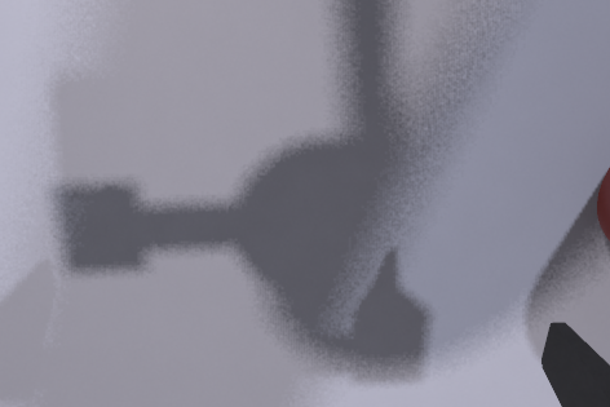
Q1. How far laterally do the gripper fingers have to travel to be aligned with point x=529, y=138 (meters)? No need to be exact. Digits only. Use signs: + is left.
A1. -0.08

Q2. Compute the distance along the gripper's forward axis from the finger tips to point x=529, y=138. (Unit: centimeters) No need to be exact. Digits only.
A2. 8

